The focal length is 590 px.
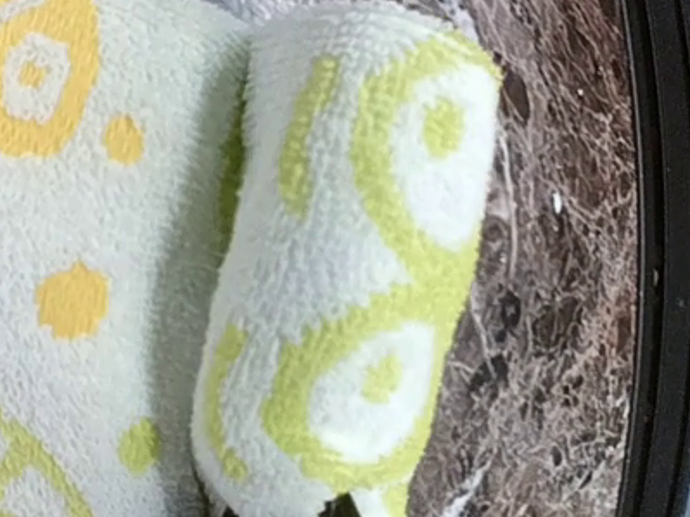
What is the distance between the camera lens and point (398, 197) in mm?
72

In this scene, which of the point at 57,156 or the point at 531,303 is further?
the point at 531,303

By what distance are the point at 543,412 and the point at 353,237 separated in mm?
115

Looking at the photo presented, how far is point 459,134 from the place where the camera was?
0.07m

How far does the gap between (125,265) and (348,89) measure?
1.54 inches

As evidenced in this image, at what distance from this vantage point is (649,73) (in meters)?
0.18

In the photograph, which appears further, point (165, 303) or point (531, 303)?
point (531, 303)

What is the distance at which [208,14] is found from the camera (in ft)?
0.28

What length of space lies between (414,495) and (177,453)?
2.88 inches

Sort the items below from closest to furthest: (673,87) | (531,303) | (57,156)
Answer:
(57,156), (531,303), (673,87)

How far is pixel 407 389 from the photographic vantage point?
7.9 cm

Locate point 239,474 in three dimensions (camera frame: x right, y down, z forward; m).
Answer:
(-0.014, 0.029, 0.076)

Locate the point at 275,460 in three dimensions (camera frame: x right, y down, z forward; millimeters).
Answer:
(-9, 26, 74)

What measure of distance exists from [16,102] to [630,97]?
0.571ft

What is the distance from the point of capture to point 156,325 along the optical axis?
83mm

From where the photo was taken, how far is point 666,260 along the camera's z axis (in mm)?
188

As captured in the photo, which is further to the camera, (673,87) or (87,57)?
(673,87)

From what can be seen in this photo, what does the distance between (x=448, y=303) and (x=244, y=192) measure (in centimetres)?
3.1

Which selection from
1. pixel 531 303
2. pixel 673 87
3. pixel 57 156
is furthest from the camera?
pixel 673 87

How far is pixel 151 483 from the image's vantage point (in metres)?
0.08

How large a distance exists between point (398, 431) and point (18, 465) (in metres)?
0.05

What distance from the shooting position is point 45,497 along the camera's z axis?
74 mm

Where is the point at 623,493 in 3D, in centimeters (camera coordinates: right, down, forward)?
(10.2, 8.6, 18.9)
